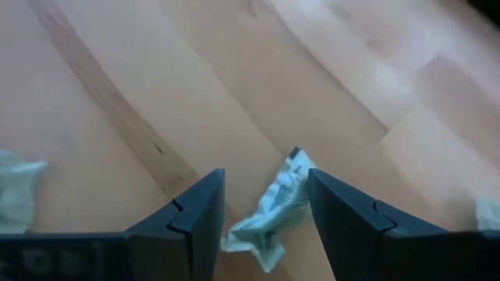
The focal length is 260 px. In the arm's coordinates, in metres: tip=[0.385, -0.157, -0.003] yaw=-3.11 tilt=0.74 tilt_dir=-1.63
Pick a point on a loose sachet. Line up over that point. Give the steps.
Loose sachet: pixel (273, 204)
Spot straight below the gripper: (273, 182)
Offset right in the picture ≈ -0.001 m
Offset up in the picture ≈ -0.010 m
Picture right, in the arm's axes = (cos(yaw), sin(yaw)) = (cos(-3.11), sin(-3.11)) = (-1.000, -0.032)
Picture up, in the arm's axes = (-sin(yaw), cos(yaw)) = (0.032, -1.000)
Move = offset right × picture right + offset up × picture up = -0.001 × (-1.000, -0.032) + (-0.010) × (0.032, -1.000) = (0.001, 0.010) m
Target = tip + move = (0.385, -0.157) + (0.001, 0.010) = (0.386, -0.147) m
Length of the move = √(0.001² + 0.010²) = 0.010 m
Lined up to begin with (within 0.02 m)? 0.010 < 0.02, so yes
